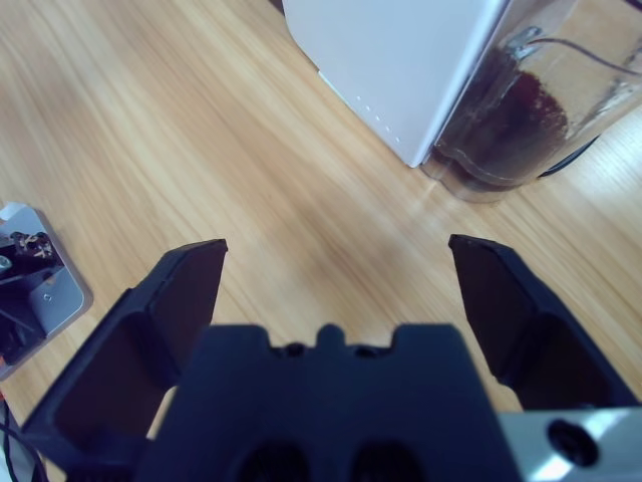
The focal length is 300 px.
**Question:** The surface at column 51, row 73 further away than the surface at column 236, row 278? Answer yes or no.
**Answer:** Yes

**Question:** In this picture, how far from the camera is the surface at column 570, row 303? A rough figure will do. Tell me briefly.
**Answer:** It's about 23 cm away.

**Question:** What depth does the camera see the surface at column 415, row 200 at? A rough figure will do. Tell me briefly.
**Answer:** I'd estimate 25 cm.

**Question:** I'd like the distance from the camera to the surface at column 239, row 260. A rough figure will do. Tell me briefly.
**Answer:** Roughly 24 cm.

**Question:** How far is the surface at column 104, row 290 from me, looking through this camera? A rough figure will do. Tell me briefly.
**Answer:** Somewhere near 24 cm.

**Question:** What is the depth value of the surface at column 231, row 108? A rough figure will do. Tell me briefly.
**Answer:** The surface at column 231, row 108 sits about 27 cm away.

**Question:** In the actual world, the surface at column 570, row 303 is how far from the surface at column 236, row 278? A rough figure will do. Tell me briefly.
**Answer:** Close to 26 cm.

